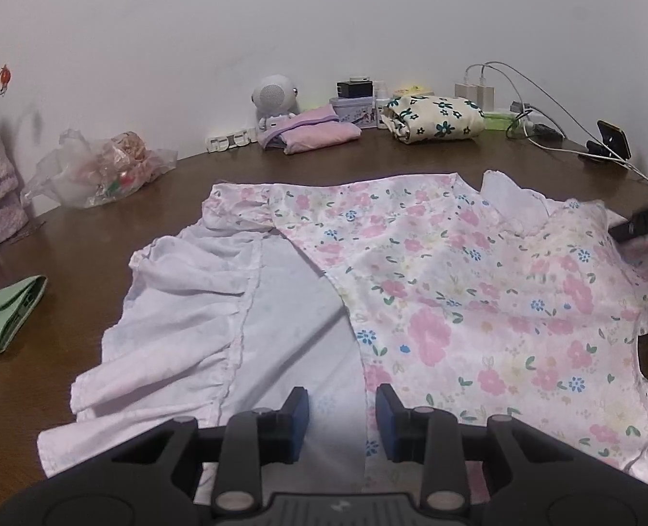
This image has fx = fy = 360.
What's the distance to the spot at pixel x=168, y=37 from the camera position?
The distance from the camera to the spot at pixel x=168, y=37 is 55.3 centimeters.
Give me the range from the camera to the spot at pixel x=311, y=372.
From the lens, the spot at pixel x=311, y=372 is about 16.7 centimeters away.
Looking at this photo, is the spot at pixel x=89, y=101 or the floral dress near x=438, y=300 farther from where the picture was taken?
Given the spot at pixel x=89, y=101 and the floral dress near x=438, y=300, the farther one from the lens is the spot at pixel x=89, y=101.
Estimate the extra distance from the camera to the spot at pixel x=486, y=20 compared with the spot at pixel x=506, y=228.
How much farther the spot at pixel x=486, y=20 is than the spot at pixel x=506, y=228 from the camera: 34.9 centimeters.
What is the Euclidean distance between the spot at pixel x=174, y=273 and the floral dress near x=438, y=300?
Measured point to point, the spot at pixel x=174, y=273 and the floral dress near x=438, y=300 are 16.9 centimeters apart.
